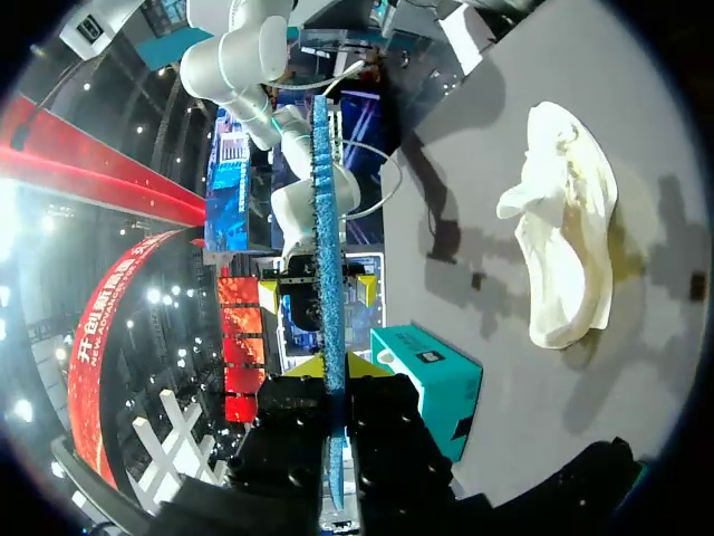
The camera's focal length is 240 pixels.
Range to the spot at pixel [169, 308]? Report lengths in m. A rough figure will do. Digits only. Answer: 4.0
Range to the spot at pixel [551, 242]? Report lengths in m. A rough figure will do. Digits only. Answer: 0.2
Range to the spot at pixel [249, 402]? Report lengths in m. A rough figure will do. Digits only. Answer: 5.4
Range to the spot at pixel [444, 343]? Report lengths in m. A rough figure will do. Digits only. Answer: 0.5
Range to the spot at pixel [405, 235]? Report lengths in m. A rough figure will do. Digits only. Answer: 0.8
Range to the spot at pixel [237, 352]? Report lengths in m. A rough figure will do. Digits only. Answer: 5.5
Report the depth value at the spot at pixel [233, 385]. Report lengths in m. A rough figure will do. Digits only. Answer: 5.5
